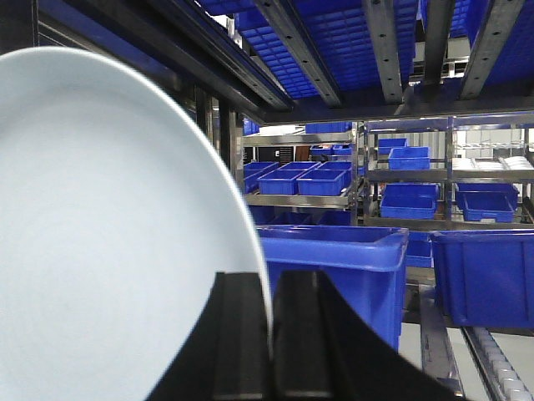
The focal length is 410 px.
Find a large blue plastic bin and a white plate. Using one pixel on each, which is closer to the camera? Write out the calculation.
Large blue plastic bin: at (485, 266), depth ≈ 76.1 cm
White plate: at (123, 210), depth ≈ 15.8 cm
Depths: 15.8 < 76.1
Answer: white plate
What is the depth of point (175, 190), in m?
0.151
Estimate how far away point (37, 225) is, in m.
0.166
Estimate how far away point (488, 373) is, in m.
0.572
